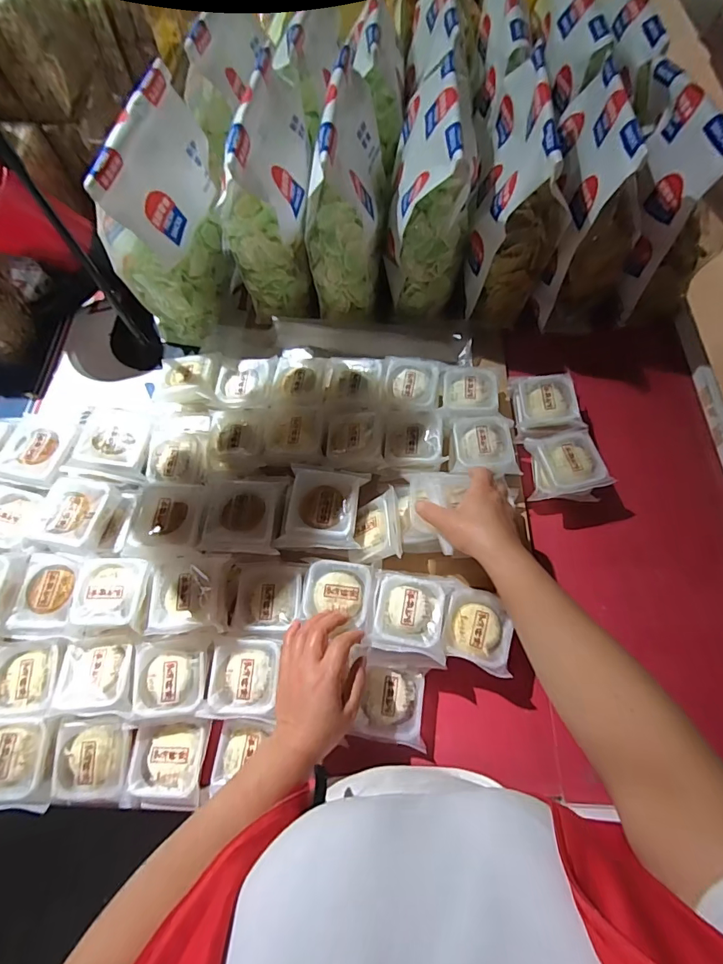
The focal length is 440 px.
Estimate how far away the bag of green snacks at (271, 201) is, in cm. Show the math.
Opposite edges: (263, 49), (267, 321)
Actual span ≈ 42.8 cm
Span in the image = √((267 − 263)² + (321 − 49)²) = 272 px
Distance = focal length × actual span ÷ span in the image = 440 × 42.8 ÷ 272 = 69.2 cm
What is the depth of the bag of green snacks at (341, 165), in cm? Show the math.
Opposite edges: (351, 49), (321, 318)
Actual span ≈ 41.5 cm
Span in the image = √((351 − 321)² + (318 − 49)²) = 271 px
Distance = focal length × actual span ÷ span in the image = 440 × 41.5 ÷ 271 = 67.4 cm
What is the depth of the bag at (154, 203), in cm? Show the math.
Opposite edges: (152, 63), (201, 345)
Actual span ≈ 44.5 cm
Span in the image = √((201 − 152)² + (345 − 63)²) = 286 px
Distance = focal length × actual span ÷ span in the image = 440 × 44.5 ÷ 286 = 68.5 cm
